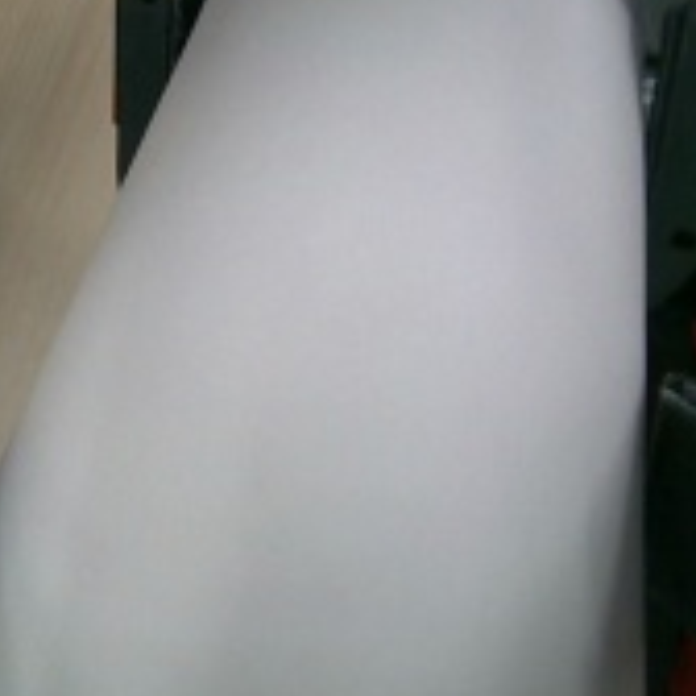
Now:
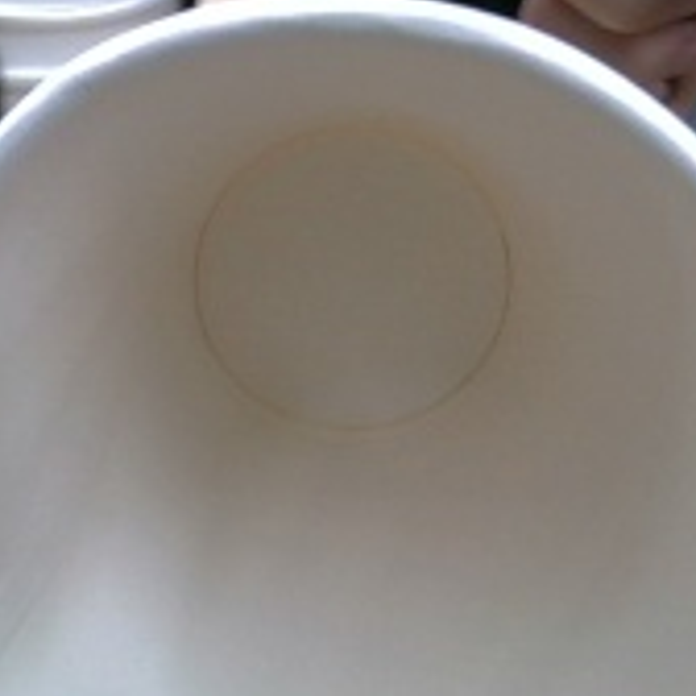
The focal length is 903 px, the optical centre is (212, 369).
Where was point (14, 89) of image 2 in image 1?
out of view
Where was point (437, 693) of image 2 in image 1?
out of view
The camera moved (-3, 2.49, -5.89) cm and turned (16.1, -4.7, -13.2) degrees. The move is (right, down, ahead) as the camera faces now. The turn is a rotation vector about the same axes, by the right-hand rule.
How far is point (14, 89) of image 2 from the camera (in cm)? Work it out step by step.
Same point in image 1: out of view, so can't triangulate
Depth by eye ~ 18.9 cm
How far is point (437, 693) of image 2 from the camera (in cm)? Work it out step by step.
Same point in image 1: out of view, so can't triangulate
Depth by eye ~ 9.2 cm
